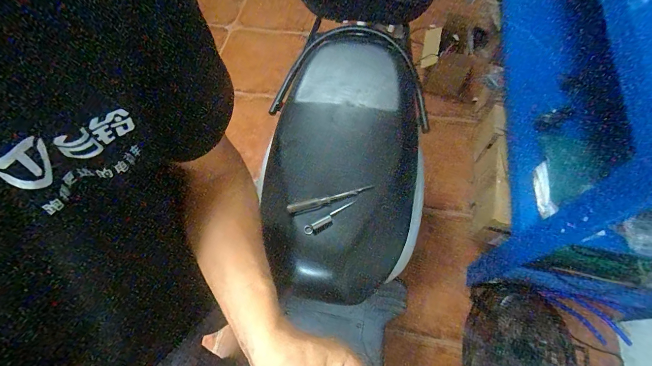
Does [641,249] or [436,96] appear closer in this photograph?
[641,249]

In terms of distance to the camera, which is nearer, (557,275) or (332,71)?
(332,71)

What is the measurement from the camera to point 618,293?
3.330ft

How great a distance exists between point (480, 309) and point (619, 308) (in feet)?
1.403

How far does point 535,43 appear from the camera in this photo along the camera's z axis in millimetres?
1276

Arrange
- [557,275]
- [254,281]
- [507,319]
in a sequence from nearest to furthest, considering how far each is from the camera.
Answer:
[254,281], [507,319], [557,275]

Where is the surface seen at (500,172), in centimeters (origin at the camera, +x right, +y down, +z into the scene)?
(66.7, -3.9, 122.7)

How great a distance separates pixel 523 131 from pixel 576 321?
2.323 feet

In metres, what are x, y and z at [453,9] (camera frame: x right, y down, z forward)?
(0.848, -1.151, 2.130)

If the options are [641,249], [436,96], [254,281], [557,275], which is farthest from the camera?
[436,96]

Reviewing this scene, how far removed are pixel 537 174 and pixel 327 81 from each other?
70.8 centimetres

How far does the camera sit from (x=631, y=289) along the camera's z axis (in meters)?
0.985

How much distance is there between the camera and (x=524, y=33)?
1.307 metres

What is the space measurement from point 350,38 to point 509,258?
0.927 meters

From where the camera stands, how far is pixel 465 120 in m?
1.518

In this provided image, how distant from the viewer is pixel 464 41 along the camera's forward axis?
1621 millimetres

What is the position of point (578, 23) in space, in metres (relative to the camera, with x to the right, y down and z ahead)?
(0.862, -0.546, 1.097)

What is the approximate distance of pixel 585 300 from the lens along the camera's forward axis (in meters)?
1.098

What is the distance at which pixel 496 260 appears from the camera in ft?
3.764

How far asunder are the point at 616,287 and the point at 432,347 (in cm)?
60.9

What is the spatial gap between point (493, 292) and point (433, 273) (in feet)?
0.726

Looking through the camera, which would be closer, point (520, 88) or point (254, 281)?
point (254, 281)

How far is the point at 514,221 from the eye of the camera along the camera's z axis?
3.756 feet
